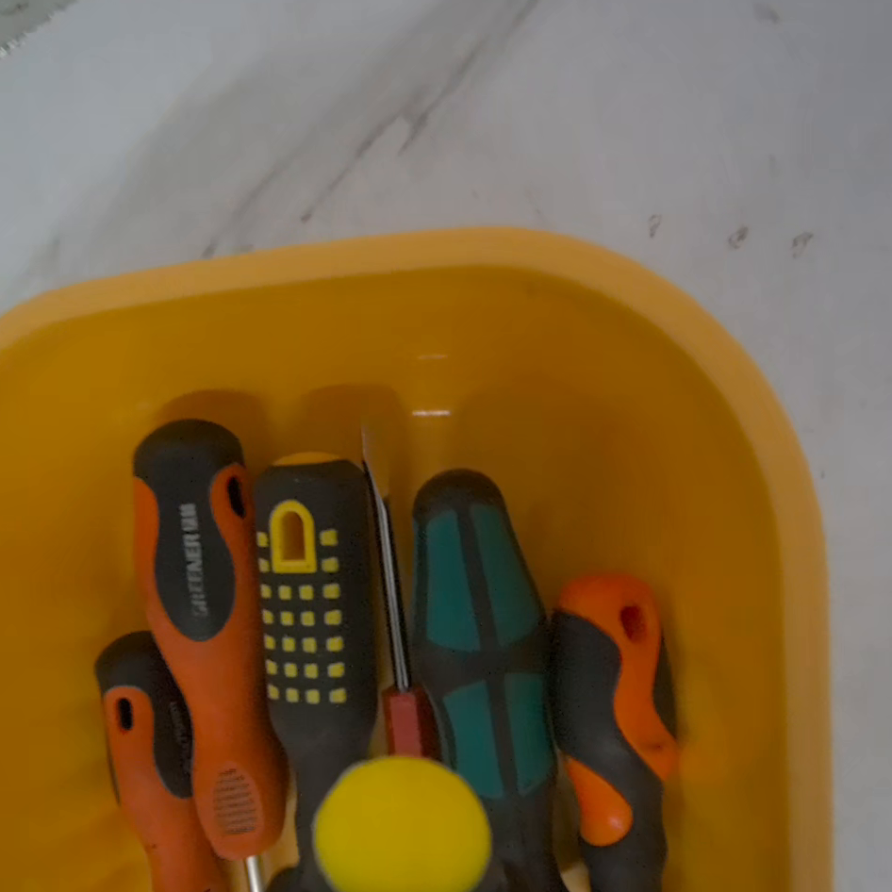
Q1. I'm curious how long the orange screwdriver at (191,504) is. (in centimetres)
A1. 10.0

